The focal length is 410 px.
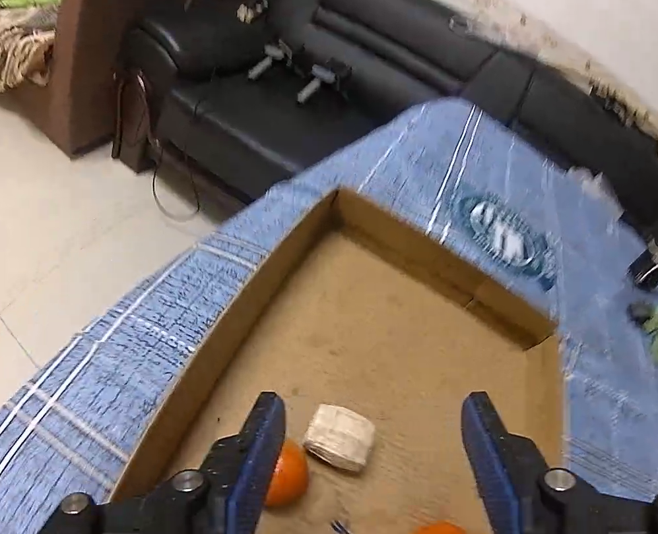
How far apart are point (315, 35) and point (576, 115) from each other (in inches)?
36.63

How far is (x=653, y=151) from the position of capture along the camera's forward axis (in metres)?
1.057

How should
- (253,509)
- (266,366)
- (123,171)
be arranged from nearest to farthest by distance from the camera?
(253,509) → (266,366) → (123,171)

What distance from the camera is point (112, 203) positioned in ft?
4.019

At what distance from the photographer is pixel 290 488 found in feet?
0.503

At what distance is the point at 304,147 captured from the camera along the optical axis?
1.044 metres

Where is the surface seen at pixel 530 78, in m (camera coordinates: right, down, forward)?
(0.637, -0.636, 1.109)

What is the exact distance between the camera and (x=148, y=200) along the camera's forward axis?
1.286m

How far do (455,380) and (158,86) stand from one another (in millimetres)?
1209

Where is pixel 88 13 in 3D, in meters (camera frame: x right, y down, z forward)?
(-0.736, -0.759, 0.875)

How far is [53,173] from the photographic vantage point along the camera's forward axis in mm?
1212

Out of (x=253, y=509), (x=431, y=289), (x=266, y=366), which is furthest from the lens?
(x=431, y=289)

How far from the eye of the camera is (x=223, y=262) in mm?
250

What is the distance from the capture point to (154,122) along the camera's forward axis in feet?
3.797

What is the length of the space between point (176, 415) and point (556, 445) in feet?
0.712

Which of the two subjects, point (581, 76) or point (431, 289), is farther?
point (581, 76)

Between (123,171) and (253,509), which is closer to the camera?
(253,509)

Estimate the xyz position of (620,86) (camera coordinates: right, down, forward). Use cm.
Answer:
(105.4, -70.8, 111.2)

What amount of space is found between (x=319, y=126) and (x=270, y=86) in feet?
0.785

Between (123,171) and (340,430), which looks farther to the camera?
(123,171)

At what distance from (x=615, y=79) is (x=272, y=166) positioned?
127.3 cm

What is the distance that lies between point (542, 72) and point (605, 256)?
0.941m

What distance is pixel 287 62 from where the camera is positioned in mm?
1216
